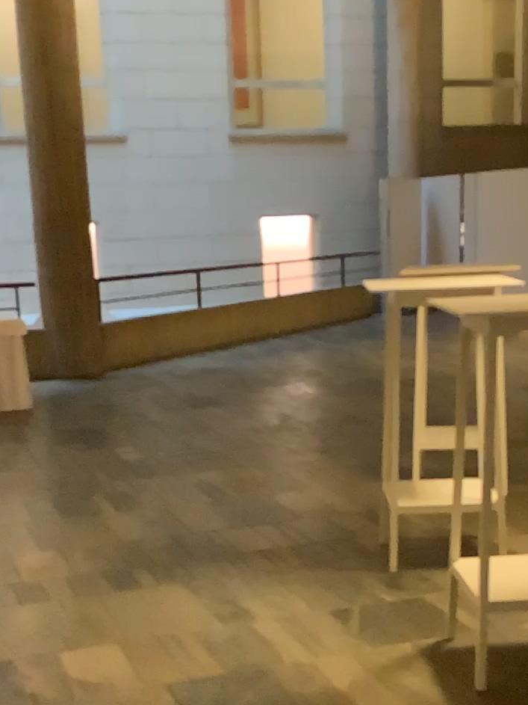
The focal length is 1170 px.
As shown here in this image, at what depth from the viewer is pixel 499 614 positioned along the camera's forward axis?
370 centimetres

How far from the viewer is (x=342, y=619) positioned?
13.8 feet

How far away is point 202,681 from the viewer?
3.70 m

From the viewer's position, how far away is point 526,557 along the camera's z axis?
392cm
